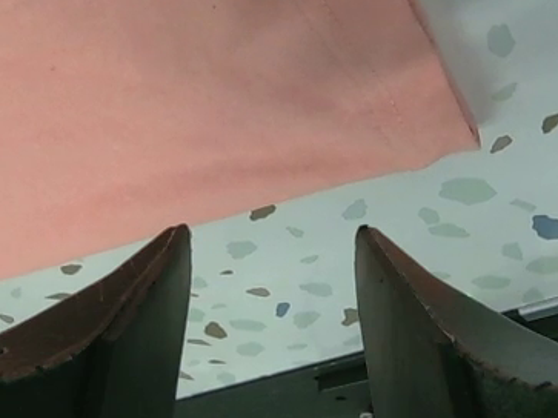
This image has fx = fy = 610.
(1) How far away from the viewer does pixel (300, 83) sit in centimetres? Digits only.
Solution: 17.5
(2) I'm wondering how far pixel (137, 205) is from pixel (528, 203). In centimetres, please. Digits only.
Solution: 14.6
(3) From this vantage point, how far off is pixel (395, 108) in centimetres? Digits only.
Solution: 17.5
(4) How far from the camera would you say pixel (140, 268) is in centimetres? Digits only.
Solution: 11.2
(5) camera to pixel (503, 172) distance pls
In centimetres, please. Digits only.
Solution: 20.7
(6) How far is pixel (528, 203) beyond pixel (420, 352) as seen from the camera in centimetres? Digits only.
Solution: 13.8
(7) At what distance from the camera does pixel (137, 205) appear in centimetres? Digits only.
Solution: 23.4
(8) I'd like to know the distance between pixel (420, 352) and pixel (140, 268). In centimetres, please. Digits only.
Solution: 5.4
